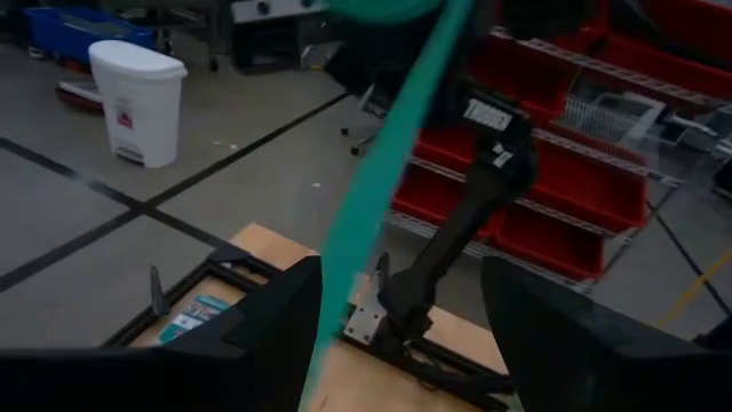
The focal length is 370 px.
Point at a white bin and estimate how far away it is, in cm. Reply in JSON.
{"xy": [138, 74], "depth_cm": 187.8}
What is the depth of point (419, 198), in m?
1.998
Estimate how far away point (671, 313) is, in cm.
241.4
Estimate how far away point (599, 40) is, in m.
1.439
